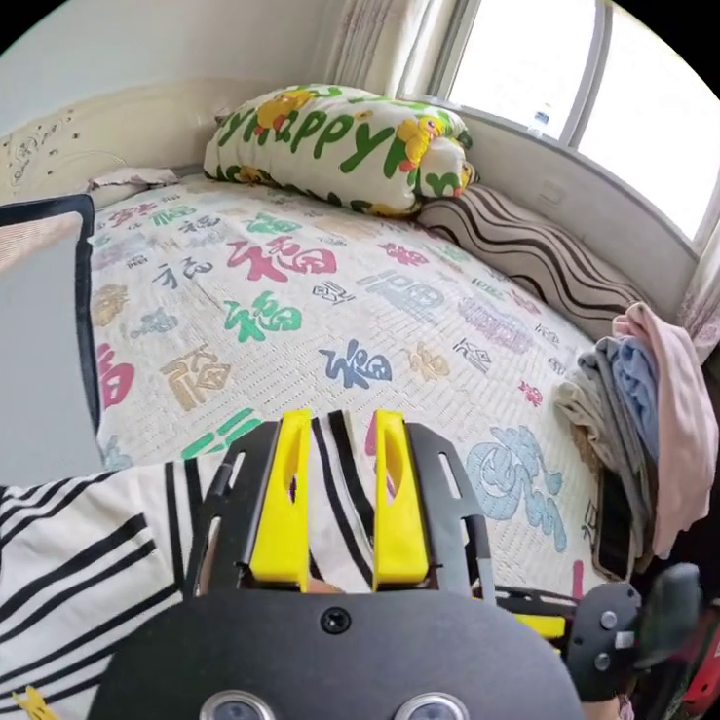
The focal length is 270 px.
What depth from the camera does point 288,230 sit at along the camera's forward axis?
2.121 ft

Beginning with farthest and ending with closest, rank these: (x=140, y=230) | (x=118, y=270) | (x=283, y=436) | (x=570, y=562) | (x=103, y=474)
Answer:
(x=140, y=230), (x=118, y=270), (x=570, y=562), (x=103, y=474), (x=283, y=436)

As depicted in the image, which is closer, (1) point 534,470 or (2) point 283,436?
(2) point 283,436

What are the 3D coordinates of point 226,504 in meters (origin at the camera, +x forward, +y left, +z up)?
(0.067, 0.040, -0.042)

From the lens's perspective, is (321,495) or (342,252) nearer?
(321,495)

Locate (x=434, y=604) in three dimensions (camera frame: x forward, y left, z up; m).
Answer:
(0.041, -0.017, -0.050)

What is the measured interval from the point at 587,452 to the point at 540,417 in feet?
0.382

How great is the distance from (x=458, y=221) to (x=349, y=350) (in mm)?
774

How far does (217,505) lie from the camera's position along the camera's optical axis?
0.067m

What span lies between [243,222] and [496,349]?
2.208ft

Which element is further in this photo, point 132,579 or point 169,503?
point 169,503

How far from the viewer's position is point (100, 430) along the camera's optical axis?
0.200m

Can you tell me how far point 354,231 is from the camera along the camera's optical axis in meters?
0.730

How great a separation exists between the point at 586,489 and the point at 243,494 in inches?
17.99

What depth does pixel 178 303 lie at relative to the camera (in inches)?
14.51

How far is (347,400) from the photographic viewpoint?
0.304m

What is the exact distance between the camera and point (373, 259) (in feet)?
1.986

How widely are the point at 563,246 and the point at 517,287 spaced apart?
24.8 cm

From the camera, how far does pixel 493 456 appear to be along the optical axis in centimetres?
29.5

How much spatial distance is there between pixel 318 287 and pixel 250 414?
0.270 meters

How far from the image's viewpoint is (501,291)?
688mm

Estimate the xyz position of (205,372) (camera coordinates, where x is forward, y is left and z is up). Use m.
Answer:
(0.289, 0.180, -0.010)

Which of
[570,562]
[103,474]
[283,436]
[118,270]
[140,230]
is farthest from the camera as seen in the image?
[140,230]
